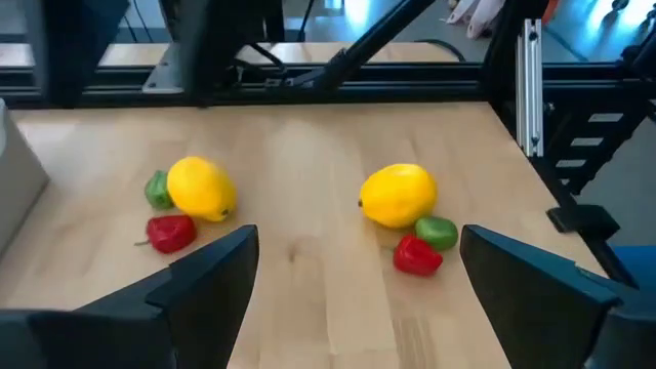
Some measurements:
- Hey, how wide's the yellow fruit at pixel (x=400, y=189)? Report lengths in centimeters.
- 6.3 centimeters.
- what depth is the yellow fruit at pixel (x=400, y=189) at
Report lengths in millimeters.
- 271 millimeters.
